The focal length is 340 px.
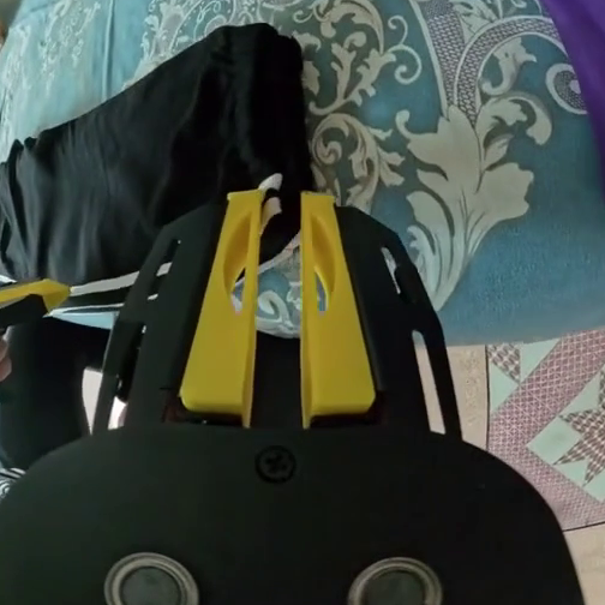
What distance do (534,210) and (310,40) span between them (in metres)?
0.20

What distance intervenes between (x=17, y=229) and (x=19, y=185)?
3.39 inches

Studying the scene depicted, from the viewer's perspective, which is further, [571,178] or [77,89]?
[77,89]

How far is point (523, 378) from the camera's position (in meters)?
0.76

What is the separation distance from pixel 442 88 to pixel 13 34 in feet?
4.44

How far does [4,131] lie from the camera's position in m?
0.62

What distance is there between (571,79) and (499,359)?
2.520 feet

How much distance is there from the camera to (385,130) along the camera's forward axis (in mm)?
197

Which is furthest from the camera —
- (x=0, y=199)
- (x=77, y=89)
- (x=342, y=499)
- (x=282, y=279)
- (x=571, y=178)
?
(x=0, y=199)

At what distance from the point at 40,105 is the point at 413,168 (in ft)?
2.44

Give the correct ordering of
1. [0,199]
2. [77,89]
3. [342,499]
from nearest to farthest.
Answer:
[342,499]
[77,89]
[0,199]

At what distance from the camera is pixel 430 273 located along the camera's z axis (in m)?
0.20

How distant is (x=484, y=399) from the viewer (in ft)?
2.67

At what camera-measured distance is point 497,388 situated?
0.79 metres

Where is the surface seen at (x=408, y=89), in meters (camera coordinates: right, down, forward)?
(0.073, -0.134, 0.184)

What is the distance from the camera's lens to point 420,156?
7.52 inches

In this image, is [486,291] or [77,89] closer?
[486,291]

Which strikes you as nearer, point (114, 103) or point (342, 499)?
point (342, 499)

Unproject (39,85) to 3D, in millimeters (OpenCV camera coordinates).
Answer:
(-582, -430, 485)

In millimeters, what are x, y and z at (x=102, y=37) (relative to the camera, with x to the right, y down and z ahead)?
(-313, -387, 349)

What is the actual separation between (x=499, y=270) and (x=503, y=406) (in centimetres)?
78.5

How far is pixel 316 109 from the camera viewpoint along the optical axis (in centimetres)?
22.0

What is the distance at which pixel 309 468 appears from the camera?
54 mm
